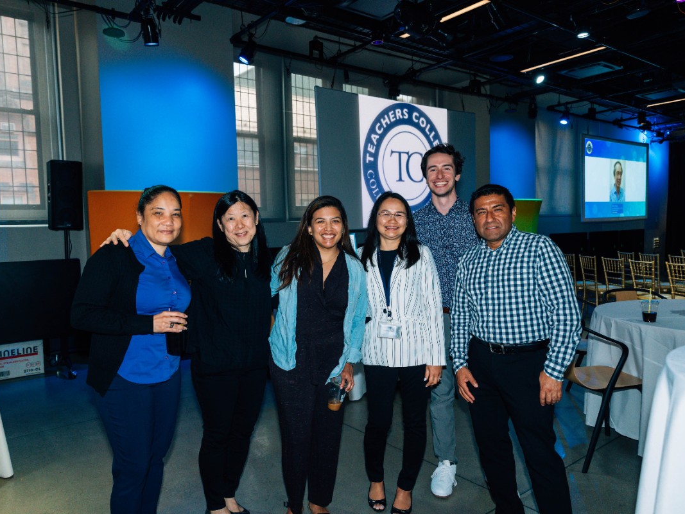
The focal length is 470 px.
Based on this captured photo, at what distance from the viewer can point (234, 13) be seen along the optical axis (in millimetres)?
6394

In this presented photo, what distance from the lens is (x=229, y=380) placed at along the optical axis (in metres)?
1.89

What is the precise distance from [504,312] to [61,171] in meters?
4.51

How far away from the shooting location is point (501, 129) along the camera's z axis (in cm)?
994

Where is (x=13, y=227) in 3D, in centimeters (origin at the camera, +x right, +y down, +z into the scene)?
(-358, -32, 501)

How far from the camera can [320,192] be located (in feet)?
18.5

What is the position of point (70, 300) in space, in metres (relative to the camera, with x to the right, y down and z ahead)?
(-3.01, 0.48, 5.12)

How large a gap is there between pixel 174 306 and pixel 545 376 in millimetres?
1429

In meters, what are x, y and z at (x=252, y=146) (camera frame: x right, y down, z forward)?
(-1.41, -1.73, 7.33)

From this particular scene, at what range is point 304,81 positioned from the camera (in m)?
7.76

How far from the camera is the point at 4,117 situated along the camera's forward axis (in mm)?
5123

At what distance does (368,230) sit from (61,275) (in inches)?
166

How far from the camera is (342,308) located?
1.98 metres

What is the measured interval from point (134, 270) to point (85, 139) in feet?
14.8

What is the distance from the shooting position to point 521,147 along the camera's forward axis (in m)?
10.3

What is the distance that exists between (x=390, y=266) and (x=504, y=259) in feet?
1.63

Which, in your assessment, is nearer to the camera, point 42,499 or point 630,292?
point 42,499

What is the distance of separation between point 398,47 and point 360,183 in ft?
7.47

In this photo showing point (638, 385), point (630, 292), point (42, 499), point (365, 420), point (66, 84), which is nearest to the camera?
point (42, 499)

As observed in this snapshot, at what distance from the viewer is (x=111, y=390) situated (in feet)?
5.32

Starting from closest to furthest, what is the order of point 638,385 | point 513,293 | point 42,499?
point 513,293
point 42,499
point 638,385

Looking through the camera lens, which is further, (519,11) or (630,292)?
(519,11)
